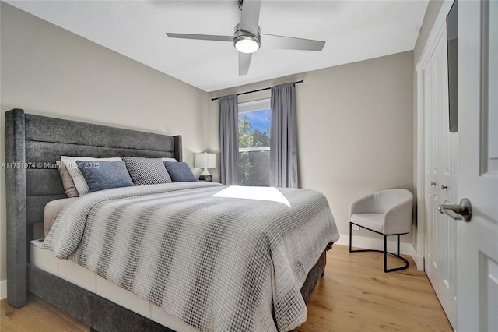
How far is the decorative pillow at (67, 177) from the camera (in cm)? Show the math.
Edges: (57, 160), (73, 197)
Actual size ≈ 38.0 cm
Apparent size = √((73 - 57)² + (197 - 160)²) = 40 px
Focal length ≈ 230 px
Depth = focal length × actual size / apparent size = 230 × 38.0 / 40 = 218.5 cm
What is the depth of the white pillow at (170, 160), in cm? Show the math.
Edges: (161, 159), (176, 160)
Actual size ≈ 21.9 cm
Apparent size = √((176 - 161)² + (160 - 159)²) = 15 px
Depth = focal length × actual size / apparent size = 230 × 21.9 / 15 = 335.8 cm
